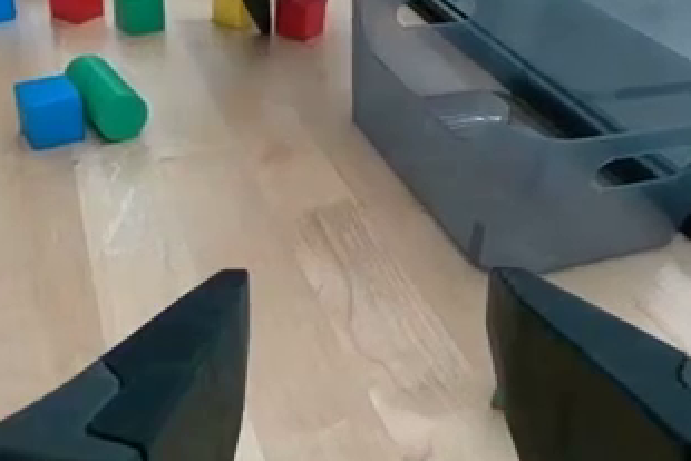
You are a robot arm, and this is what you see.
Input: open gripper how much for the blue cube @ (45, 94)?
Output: About 3.5cm, judging by the image.
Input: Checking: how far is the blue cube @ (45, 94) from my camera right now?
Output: 40.4cm or so.
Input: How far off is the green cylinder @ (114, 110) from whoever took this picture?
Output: Around 41.1cm.
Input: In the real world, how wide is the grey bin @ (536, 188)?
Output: Around 20.0cm, I'd say.
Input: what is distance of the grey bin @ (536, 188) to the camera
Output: Roughly 31.2cm.
